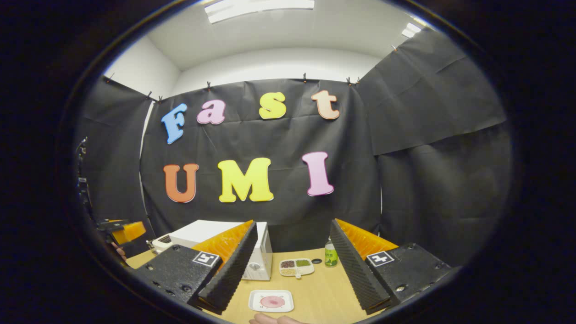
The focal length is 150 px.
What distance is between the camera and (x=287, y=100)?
1.016m

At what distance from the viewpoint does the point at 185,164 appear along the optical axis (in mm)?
882

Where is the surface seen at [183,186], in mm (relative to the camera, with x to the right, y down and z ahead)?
(-757, 193, 856)

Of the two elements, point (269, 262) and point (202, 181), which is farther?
point (202, 181)

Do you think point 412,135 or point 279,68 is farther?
point 279,68

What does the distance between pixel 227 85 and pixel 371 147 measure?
4.127ft

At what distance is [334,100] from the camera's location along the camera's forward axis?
100.7cm

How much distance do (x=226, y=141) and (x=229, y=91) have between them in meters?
0.489

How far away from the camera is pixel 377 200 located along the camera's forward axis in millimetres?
864

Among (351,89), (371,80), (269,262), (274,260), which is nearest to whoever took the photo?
(269,262)

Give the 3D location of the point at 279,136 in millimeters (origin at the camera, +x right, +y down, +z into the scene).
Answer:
(-54, -197, 969)

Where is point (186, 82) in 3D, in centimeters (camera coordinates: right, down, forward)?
(-98.5, -88.7, 96.2)

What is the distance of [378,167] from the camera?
2.920 ft

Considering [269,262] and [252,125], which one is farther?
[252,125]

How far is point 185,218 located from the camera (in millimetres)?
822

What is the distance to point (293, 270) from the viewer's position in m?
0.515

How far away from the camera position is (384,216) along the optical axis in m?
0.788

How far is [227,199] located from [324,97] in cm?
109.8

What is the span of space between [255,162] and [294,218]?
479 millimetres

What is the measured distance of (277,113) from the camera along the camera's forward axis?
39.23 inches

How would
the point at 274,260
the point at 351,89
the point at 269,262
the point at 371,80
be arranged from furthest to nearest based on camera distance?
the point at 351,89
the point at 371,80
the point at 274,260
the point at 269,262

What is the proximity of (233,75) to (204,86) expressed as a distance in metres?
0.282

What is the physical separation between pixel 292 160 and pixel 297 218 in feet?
1.388
